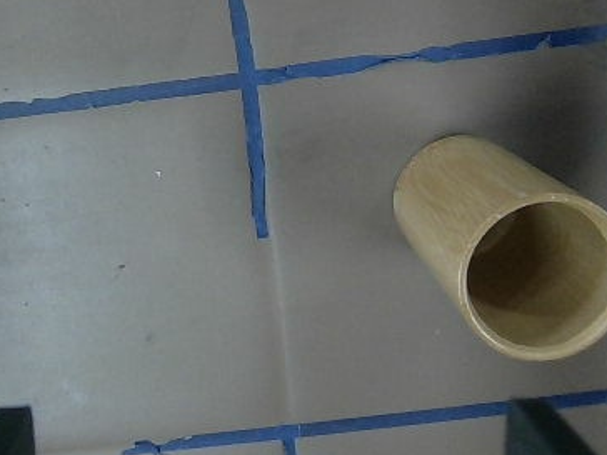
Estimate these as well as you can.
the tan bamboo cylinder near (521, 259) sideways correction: right by 16.8 cm
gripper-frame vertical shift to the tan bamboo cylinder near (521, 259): down by 3.7 cm
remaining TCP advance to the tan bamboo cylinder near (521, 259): 28.4 cm
